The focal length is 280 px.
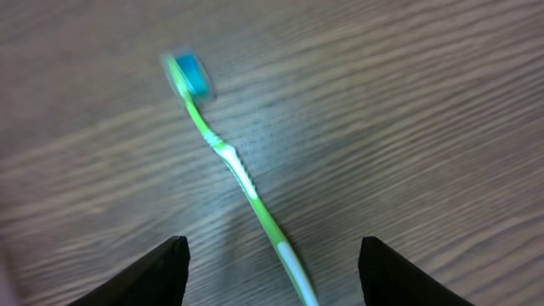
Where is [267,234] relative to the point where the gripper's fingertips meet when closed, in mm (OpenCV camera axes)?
(-1, 18, 82)

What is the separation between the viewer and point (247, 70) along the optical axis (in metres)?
0.190

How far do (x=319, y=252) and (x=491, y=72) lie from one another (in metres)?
0.175

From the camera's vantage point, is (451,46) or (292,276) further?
(451,46)

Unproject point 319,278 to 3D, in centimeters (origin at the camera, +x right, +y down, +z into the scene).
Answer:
(3.2, 8.1, 17.6)

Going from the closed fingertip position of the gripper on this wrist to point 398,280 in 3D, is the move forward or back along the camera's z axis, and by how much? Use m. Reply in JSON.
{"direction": "back", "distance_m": 0.028}

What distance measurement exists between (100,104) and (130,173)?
52 millimetres

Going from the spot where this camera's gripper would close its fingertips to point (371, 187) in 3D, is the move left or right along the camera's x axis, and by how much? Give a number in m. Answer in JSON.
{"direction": "right", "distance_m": 0.068}

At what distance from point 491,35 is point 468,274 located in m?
0.167

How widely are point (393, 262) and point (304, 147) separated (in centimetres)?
11.7

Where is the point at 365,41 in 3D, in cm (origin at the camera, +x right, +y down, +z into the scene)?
(6.8, -7.8, 19.4)

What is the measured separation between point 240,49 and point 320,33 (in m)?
0.057

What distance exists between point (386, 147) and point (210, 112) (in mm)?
121

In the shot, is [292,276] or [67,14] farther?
[67,14]

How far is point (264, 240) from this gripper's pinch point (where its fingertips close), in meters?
0.086

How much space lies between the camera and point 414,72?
0.192m

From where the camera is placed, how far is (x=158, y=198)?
7.05 inches

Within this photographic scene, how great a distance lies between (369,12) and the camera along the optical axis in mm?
196

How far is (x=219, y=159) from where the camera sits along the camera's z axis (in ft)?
0.599

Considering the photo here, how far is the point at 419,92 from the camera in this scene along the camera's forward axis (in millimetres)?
191

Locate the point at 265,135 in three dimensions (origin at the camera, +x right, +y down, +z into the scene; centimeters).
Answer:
(-0.3, -1.1, 18.5)

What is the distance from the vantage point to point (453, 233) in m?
0.181

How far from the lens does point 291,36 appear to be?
0.633ft

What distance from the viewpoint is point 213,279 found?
0.174 meters
